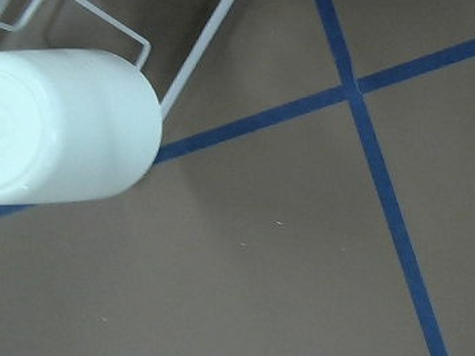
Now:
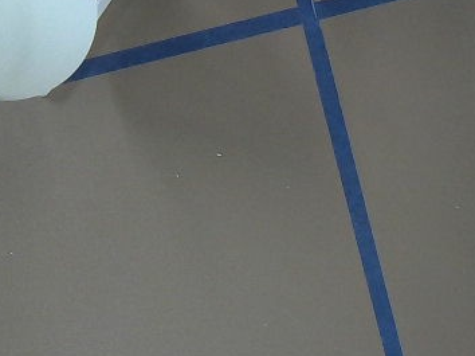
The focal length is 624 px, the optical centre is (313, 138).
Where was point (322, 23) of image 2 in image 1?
[366, 97]
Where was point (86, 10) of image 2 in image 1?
[151, 119]
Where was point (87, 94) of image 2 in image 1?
[163, 177]
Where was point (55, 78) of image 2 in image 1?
[129, 179]
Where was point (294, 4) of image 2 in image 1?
[338, 83]
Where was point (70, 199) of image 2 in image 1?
[154, 271]
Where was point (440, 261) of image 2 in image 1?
out of view
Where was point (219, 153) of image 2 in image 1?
[280, 223]
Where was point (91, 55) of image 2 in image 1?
[164, 144]
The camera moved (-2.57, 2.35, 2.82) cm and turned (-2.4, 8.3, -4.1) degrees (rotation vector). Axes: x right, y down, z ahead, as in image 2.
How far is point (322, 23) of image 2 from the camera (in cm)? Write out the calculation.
In image 1: (366, 97)
Lens distortion: small
Without the rotation = (366, 97) rotated by (2.4, -8.3, 4.1) degrees = (279, 71)
Parallax in y = 71 - 23 = 48 px
Pixels from centre = 71 - 138 = -67 px
Depth = (focal length * move down - pixels from centre * move ahead) / parallax = (624 * 2.35 - (-67) * 2.82) / 48 = (1466.4 - (-188.94)) / 48 = 1655.34 / 48 = 34.5 cm
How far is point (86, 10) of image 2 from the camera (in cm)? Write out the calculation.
In image 1: (151, 119)
Lens distortion: small
Without the rotation = (151, 119) rotated by (2.4, -8.3, 4.1) degrees = (52, 76)
Parallax in y = 76 - 10 = 66 px
Pixels from centre = 76 - 138 = -62 px
Depth = (focal length * move down - pixels from centre * move ahead) / parallax = (624 * 2.35 - (-62) * 2.82) / 66 = (1466.4 - (-174.84)) / 66 = 1641.24 / 66 = 24.9 cm
